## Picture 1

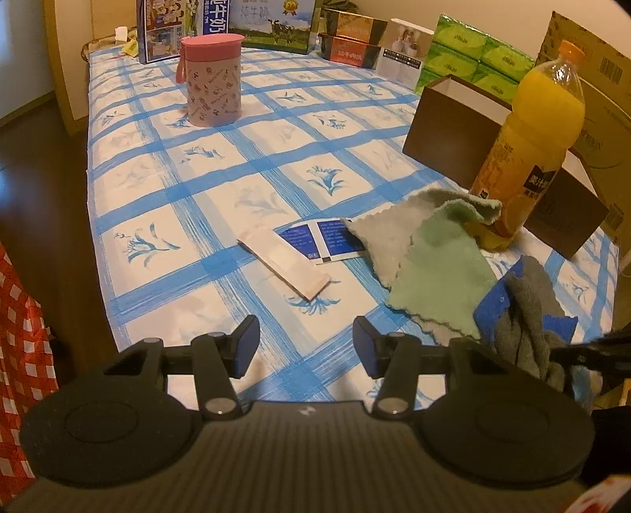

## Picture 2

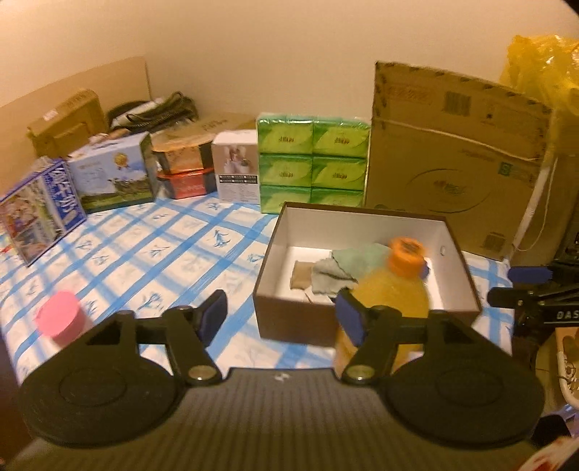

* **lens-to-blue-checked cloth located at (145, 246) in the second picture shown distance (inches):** 24.7
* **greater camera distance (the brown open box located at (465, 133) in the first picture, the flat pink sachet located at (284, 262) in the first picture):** brown open box
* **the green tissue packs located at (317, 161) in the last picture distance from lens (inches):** 25.0
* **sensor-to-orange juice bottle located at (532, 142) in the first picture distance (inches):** 8.9
